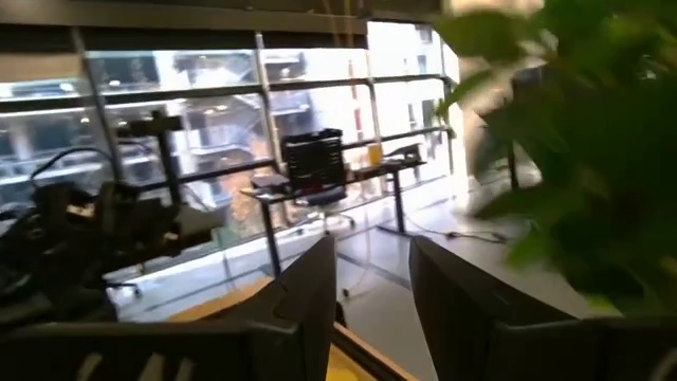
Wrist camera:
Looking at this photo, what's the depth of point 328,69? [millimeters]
4210 mm, roughly.
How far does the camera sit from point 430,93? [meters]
Somewhere near 4.886 m.
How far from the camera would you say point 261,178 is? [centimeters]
The depth is 314.6 cm.
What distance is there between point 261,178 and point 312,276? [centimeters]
Looks like 316.3 cm.
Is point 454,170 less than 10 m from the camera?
Yes
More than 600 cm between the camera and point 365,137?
No
